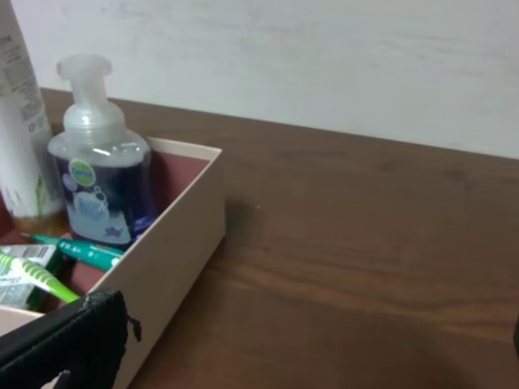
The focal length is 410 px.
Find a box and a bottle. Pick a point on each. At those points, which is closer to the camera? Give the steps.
Box: pixel (158, 270), depth ≈ 26.1 cm
Bottle: pixel (100, 152), depth ≈ 29.3 cm
Compare the depths: 26.1 < 29.3
Closer to the camera: box
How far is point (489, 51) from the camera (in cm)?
51.5
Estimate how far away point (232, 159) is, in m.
0.520
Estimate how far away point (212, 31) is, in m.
0.578
